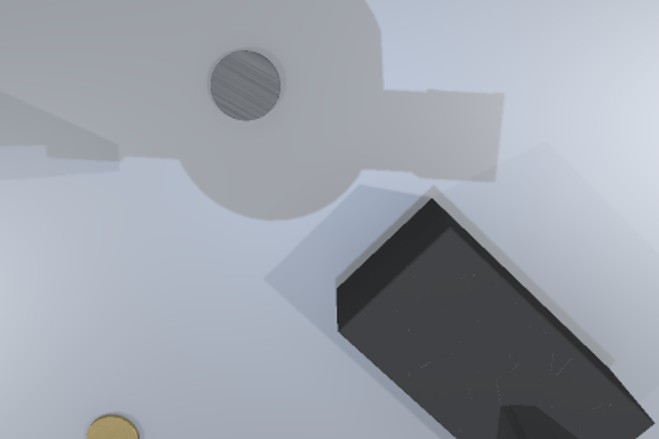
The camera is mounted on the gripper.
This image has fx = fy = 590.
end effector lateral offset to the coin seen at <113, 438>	57mm to the left
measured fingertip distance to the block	111mm
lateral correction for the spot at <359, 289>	32mm to the right
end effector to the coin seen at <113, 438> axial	113mm
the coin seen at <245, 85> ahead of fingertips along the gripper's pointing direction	116mm
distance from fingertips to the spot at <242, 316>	124mm
